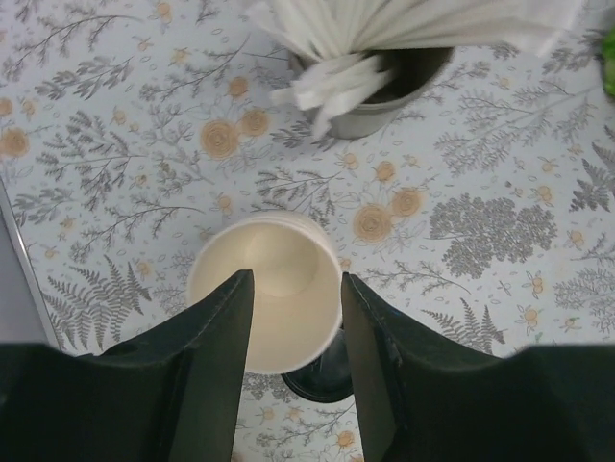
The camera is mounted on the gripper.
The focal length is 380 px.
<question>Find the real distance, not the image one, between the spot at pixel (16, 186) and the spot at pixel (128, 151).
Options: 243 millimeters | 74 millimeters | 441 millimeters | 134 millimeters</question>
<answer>134 millimeters</answer>
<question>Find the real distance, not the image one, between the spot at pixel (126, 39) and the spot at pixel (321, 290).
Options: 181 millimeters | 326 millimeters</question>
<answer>326 millimeters</answer>
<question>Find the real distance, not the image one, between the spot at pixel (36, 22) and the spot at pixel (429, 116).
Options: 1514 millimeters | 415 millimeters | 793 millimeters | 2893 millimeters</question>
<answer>415 millimeters</answer>
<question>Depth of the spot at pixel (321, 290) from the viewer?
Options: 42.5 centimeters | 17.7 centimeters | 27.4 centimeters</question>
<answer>27.4 centimeters</answer>
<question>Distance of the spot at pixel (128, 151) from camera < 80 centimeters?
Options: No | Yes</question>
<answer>Yes</answer>
